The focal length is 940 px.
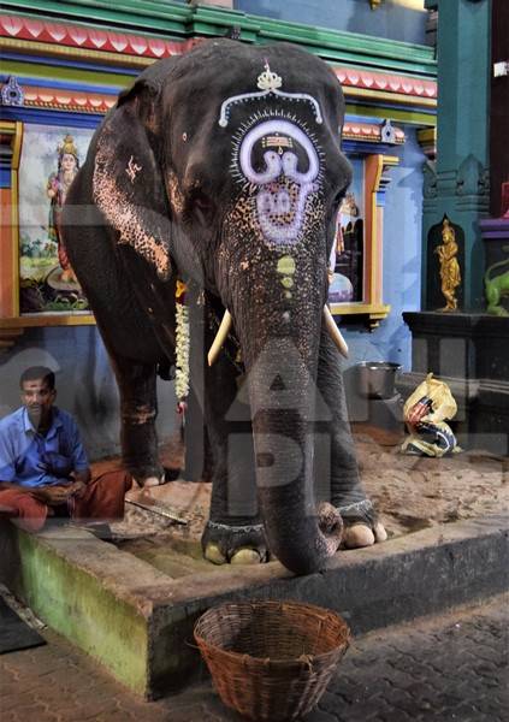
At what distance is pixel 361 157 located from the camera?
8.02 m

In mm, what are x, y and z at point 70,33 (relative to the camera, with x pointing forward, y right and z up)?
(5848, -1151, 2050)

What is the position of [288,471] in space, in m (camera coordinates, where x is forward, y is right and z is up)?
(3.04, 0.11, -0.36)

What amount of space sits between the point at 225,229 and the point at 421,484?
7.79 ft

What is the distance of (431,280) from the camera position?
6.88 meters

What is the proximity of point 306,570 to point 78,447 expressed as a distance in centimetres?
152

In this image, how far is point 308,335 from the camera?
125 inches

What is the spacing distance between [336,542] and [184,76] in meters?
1.90

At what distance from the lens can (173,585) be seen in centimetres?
335

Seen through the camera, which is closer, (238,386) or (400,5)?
(238,386)

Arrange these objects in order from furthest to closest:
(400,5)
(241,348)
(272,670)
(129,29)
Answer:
(400,5)
(129,29)
(241,348)
(272,670)

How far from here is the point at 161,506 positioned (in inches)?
187

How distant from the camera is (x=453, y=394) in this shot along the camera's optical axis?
6379 millimetres

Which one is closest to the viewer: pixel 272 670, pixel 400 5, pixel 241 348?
pixel 272 670

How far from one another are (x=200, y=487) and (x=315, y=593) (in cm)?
163

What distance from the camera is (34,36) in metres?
5.74

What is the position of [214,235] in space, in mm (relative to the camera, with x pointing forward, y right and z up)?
(3480, -148, 468)

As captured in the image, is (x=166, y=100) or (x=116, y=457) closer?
(x=166, y=100)

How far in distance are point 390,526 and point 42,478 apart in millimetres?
1637

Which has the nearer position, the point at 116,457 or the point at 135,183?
the point at 135,183

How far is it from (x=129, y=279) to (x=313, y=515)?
78.2 inches

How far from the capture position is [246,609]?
325cm

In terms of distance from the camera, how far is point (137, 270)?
4.44 metres
